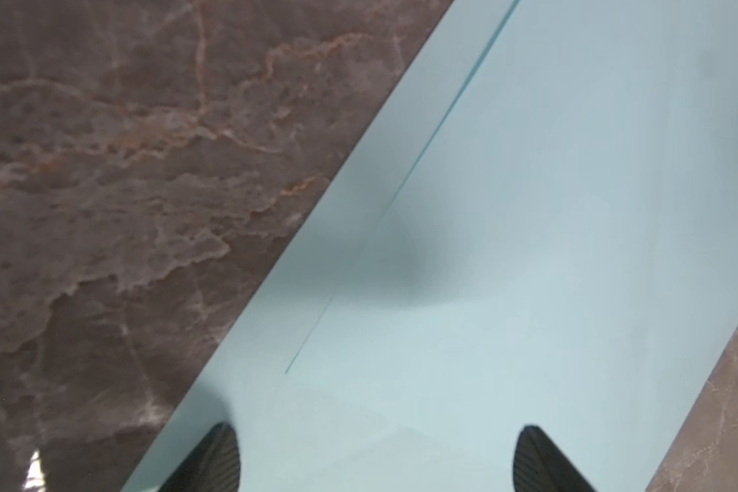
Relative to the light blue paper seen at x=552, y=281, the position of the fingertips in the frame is lower.
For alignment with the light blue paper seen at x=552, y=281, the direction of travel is right.
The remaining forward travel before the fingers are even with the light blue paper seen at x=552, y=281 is 0.05 m.
